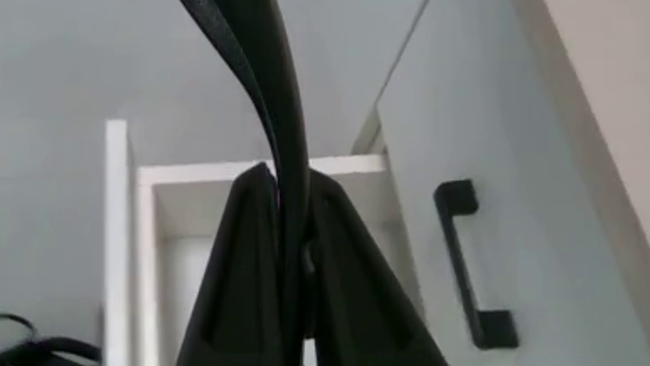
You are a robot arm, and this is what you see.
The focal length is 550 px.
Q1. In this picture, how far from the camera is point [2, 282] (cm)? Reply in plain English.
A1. Close to 87 centimetres.

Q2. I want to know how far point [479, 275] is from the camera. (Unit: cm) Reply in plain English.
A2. The camera is 36 centimetres from point [479, 275].

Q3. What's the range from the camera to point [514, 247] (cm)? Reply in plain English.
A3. Depth: 32 centimetres.

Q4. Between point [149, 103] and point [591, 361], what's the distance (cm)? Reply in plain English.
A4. Approximately 96 centimetres.

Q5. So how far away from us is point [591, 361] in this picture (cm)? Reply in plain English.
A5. I'd estimate 26 centimetres.

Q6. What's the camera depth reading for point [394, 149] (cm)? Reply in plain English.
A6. It's about 49 centimetres away.

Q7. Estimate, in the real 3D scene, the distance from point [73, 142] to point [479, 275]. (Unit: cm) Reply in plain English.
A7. Roughly 87 centimetres.

